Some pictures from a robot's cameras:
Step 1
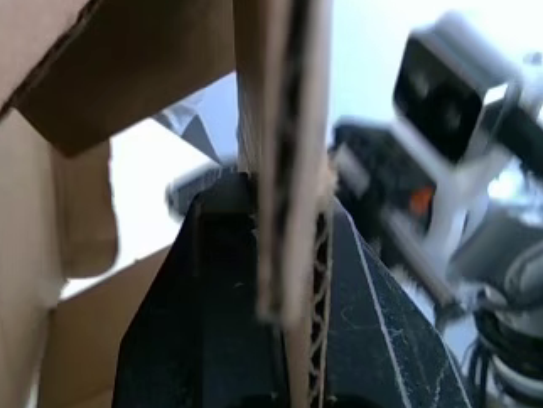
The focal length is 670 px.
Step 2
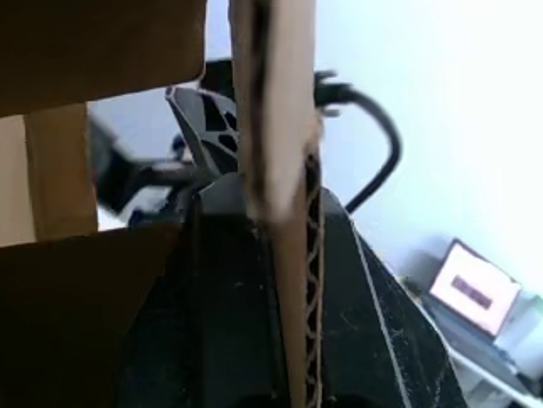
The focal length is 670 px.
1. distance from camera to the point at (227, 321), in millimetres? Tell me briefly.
Around 66mm.
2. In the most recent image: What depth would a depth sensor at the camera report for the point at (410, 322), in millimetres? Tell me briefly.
Close to 71mm.
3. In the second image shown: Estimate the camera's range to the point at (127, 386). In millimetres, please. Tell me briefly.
The point at (127, 386) sits about 63mm away.
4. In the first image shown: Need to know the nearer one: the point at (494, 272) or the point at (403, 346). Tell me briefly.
The point at (403, 346) is nearer.
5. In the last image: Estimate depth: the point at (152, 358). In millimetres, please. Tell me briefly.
It's 65mm away.
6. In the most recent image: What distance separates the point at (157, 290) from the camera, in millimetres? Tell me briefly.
About 71mm from the camera.
